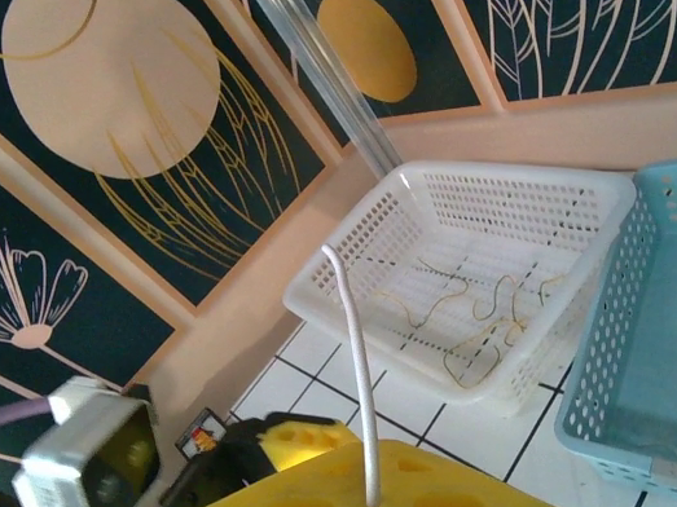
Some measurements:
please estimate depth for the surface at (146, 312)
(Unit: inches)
It's about 28.2 in away.

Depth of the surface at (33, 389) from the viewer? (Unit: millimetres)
It's roughly 646 mm from the lens.

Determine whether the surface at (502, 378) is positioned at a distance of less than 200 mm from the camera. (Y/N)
N

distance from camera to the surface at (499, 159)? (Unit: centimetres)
Its depth is about 73.6 cm.

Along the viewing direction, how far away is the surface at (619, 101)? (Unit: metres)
The camera is 0.542 m from the surface at (619, 101).

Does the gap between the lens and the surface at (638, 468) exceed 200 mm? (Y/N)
Y

